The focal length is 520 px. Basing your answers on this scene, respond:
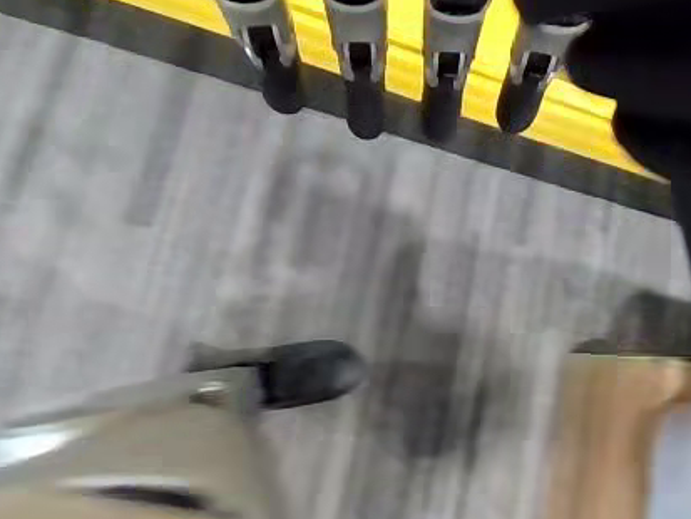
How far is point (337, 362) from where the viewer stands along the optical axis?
0.604m

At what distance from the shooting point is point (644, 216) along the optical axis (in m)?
0.688

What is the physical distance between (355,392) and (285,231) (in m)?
0.207

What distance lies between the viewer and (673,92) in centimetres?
5.2

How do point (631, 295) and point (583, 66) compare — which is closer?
point (583, 66)

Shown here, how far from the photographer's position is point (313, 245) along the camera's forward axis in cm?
63.0

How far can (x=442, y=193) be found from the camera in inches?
26.07

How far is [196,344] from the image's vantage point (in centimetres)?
59.2

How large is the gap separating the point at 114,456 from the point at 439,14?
0.183m

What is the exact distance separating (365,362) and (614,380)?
31.3 centimetres

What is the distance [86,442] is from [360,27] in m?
0.177

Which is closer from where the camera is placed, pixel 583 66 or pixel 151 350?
pixel 583 66

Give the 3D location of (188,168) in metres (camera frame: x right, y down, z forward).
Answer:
(-0.176, -0.103, 0.629)

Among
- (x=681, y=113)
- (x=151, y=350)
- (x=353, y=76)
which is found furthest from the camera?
(x=151, y=350)

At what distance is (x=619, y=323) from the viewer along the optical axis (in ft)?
2.115

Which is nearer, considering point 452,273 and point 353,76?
point 353,76

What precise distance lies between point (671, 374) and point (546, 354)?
5.97 inches

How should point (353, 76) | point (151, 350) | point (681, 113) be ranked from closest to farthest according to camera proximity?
1. point (681, 113)
2. point (353, 76)
3. point (151, 350)

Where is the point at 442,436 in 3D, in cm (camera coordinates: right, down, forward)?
(11.7, 21.4, 60.4)

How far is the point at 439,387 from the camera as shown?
615 mm

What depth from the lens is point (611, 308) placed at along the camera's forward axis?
64.9 cm

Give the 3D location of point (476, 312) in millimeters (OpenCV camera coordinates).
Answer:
(166, 67, 635)

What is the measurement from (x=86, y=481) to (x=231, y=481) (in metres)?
0.070
